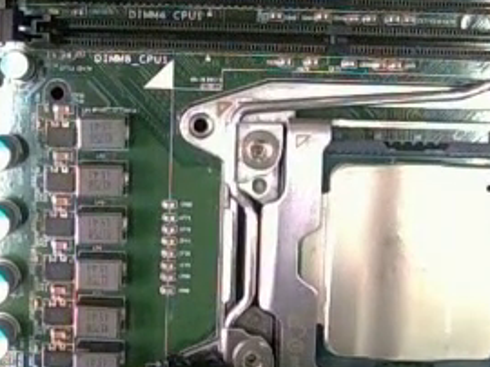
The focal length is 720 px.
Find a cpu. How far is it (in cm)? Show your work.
Position in the image: (423, 260)
Endpoints: (404, 360), (414, 162)
Apparent span = √((414 − 404)² + (360 − 162)²) = 198 px
True span ≈ 4.3 cm
Distance from the camera = focal length × true span / apparent span = 720 × 4.3 / 198 = 15.6 cm
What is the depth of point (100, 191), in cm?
15.7
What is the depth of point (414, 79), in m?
0.158
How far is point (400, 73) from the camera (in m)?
0.159
